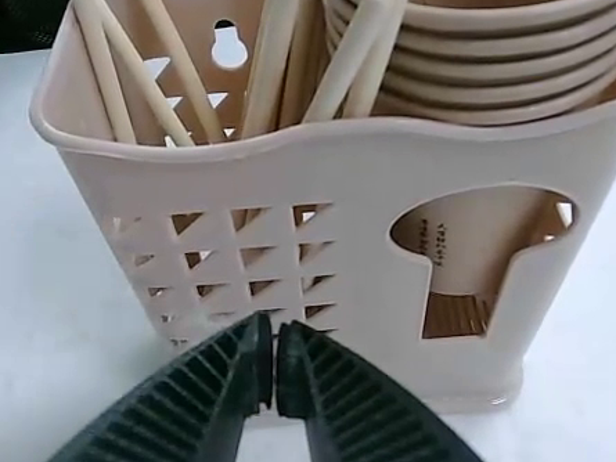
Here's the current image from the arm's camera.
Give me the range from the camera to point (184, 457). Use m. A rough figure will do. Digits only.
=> 0.09
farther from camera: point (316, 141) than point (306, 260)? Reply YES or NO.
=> NO
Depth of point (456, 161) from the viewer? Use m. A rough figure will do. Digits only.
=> 0.14
